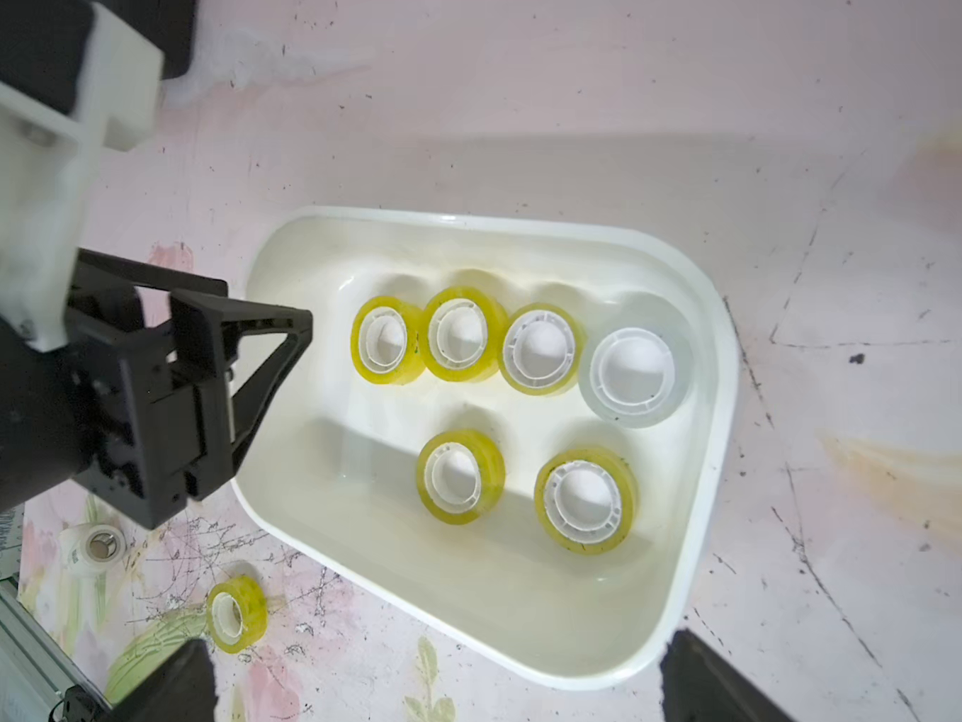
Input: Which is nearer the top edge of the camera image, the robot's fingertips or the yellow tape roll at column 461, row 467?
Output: The yellow tape roll at column 461, row 467 is closer to the top edge than the robot's fingertips.
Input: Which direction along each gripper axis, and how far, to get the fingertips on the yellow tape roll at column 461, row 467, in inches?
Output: The TCP reaches the yellow tape roll at column 461, row 467 after a tool-frame translation of 0.6 inches right, 2.8 inches down and 6.5 inches forward.
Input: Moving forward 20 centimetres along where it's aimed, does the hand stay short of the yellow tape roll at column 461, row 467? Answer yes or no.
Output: no
